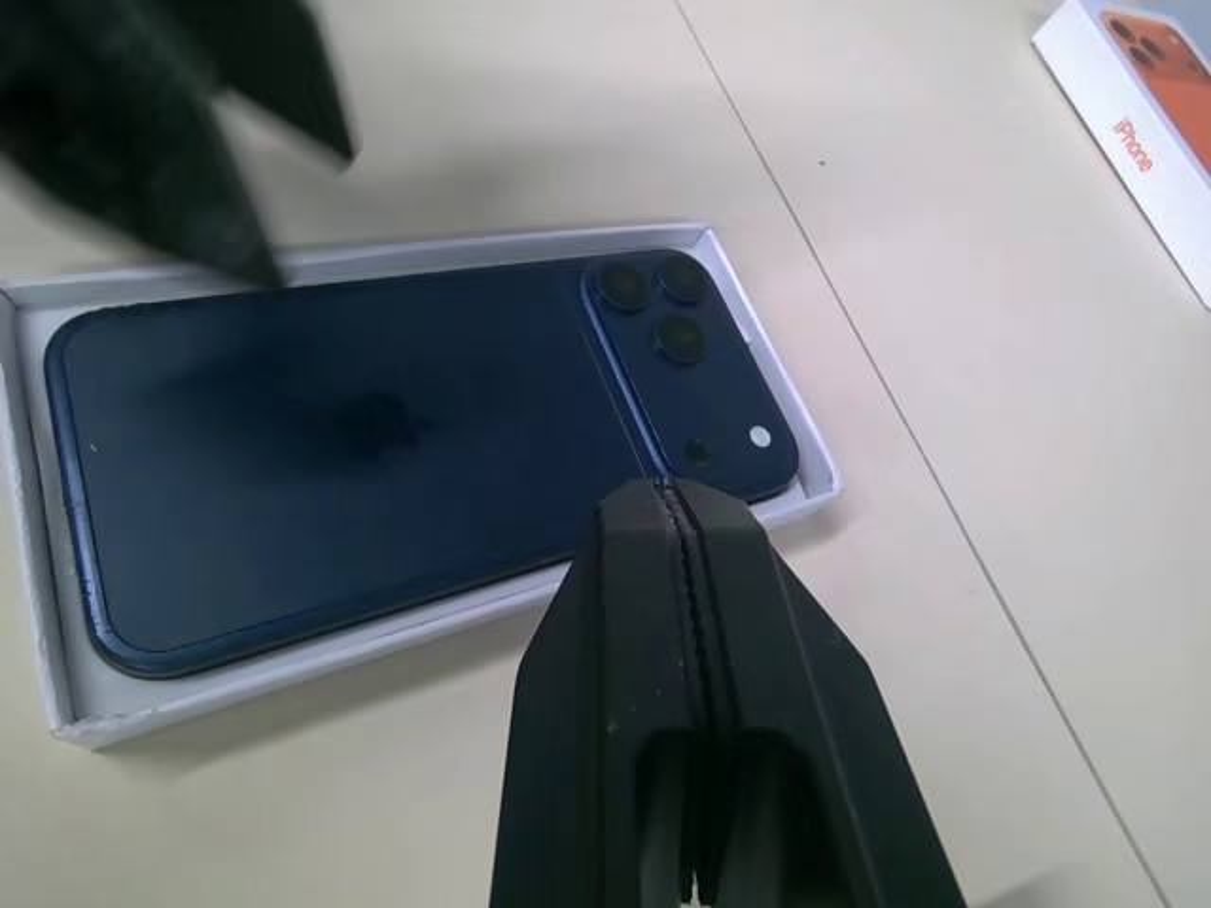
### In the image, does the phone appear up or down from the white box at x=99, y=708?
up

### To bring the phone to the white box at x=99, y=708, should the robot move it toward the left or the right side of the image?
left

### For the white box at x=99, y=708 to reach the phone, which depth direction relative to the camera is needed: farther or closer?
farther

